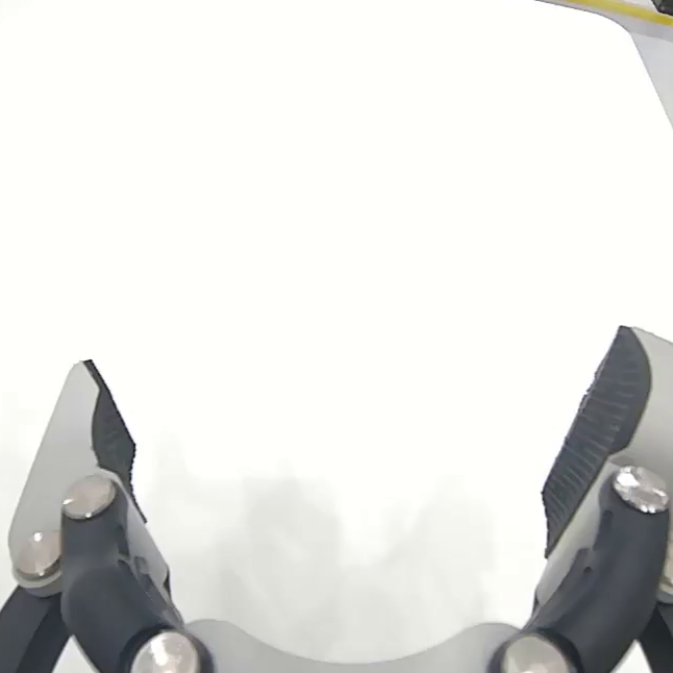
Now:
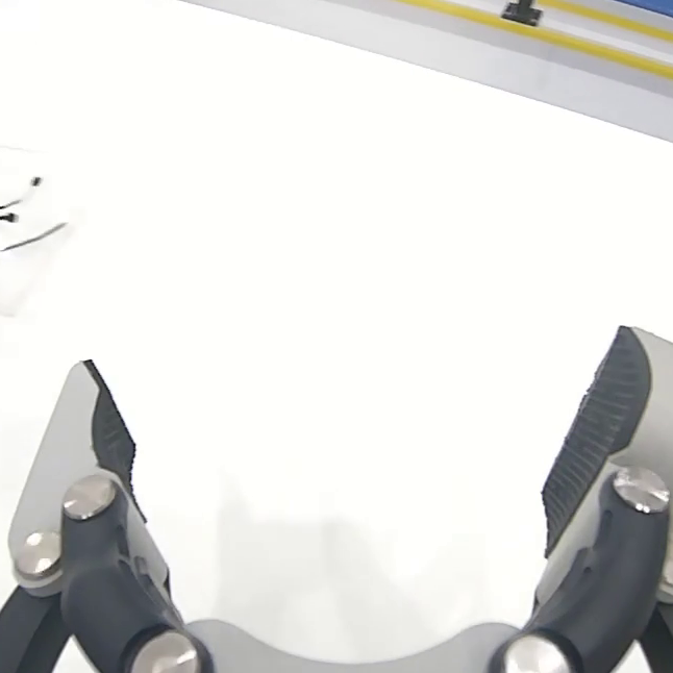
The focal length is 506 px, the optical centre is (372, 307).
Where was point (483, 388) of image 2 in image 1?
[243, 229]
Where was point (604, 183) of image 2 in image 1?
[355, 23]
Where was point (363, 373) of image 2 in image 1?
[97, 246]
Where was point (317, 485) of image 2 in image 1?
[52, 372]
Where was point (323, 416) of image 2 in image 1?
[51, 300]
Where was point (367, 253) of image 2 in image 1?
[90, 127]
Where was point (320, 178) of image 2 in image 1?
[22, 62]
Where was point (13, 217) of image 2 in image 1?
out of view
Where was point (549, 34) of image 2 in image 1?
out of view
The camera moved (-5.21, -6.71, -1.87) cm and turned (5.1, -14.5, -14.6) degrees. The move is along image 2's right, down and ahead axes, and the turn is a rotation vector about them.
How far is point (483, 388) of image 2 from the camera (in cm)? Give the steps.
Match in image 1: (243, 229)
Lens distortion: small
Corrected for the turn = (243, 229) rotated by (-5.1, 14.5, 14.6) degrees = (390, 263)
Shift in y = 263 - 388 = -125 px
Pixels from centre = 263 - 307 = -44 px
Depth = (focal length × move down - pixels from centre × move ahead) / shift = (506 × (-6.71) - (-44) × (-1.87)) / (-125) = (-3395.26 - 82.28) / (-125) = -3477.54 / (-125) = 27.8 cm
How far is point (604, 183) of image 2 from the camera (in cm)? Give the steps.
Match in image 1: (355, 23)
Lens distortion: too large to triangulate
Depth by eye ≈ 38.8 cm
